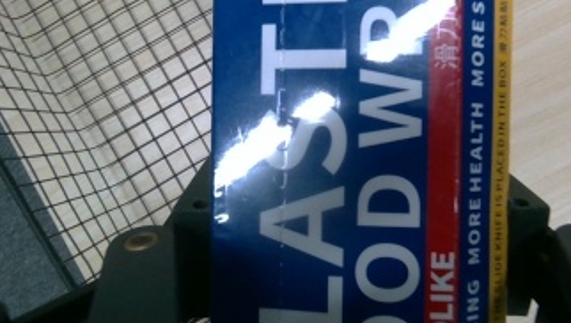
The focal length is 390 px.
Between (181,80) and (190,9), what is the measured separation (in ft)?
0.141

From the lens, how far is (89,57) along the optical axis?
233 millimetres

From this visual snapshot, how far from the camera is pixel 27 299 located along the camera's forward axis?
3.131 ft

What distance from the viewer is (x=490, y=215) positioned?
6.6 centimetres

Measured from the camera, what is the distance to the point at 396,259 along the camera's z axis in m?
0.068

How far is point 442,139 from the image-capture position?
6.6cm

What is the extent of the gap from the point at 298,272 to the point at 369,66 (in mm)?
39

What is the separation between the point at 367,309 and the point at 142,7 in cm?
22.4

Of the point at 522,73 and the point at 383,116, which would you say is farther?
the point at 522,73

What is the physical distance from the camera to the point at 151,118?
236 mm

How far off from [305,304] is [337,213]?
18 mm

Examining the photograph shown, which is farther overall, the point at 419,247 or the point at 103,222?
the point at 103,222

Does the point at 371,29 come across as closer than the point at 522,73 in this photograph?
Yes

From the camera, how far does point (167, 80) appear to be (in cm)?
23.4

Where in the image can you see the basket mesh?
[89, 75]

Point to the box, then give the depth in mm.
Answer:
(348,146), 68 mm

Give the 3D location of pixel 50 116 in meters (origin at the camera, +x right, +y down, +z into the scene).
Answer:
(-0.141, -0.027, 0.236)

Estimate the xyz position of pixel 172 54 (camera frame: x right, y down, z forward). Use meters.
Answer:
(-0.068, -0.065, 0.232)

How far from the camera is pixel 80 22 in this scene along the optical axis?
0.232 m
